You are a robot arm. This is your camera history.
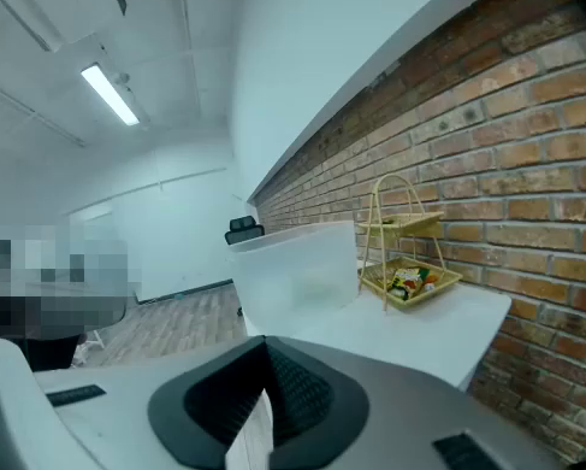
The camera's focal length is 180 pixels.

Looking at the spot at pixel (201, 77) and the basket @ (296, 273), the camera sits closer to the basket @ (296, 273).
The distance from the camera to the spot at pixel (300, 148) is 1.17 m.
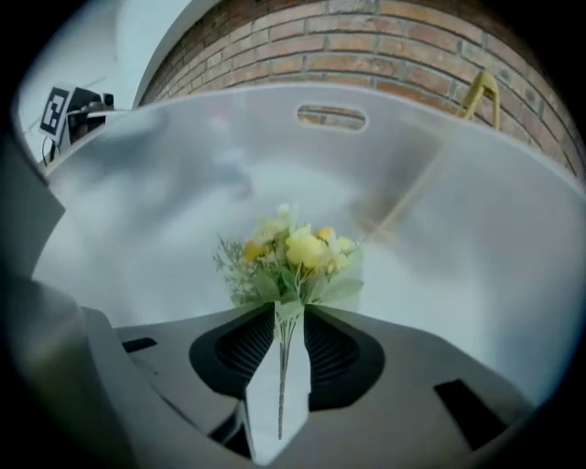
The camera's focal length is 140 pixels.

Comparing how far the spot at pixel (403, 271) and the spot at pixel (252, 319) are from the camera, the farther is the spot at pixel (403, 271).
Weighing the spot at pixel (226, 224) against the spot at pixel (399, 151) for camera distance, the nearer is the spot at pixel (399, 151).
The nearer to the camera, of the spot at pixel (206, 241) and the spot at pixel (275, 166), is the spot at pixel (275, 166).
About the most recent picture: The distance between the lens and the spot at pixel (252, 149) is 0.19 m.
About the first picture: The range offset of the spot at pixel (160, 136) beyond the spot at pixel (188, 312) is 0.38 m.
